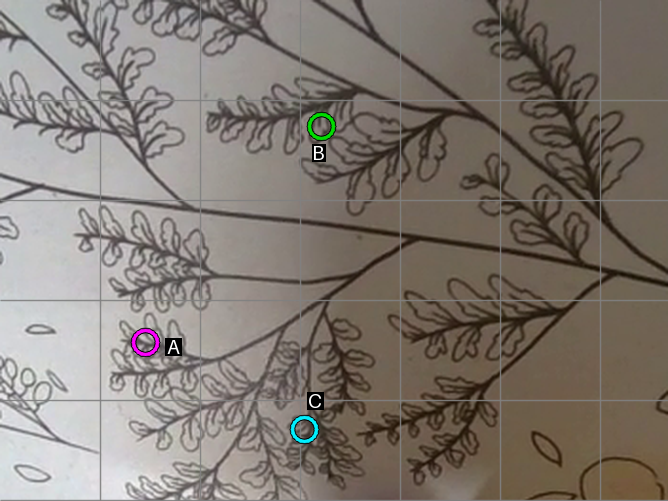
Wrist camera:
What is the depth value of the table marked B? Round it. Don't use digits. three inches
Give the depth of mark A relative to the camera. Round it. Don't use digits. four inches
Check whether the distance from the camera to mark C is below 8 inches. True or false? true
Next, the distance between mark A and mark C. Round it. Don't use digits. one inch
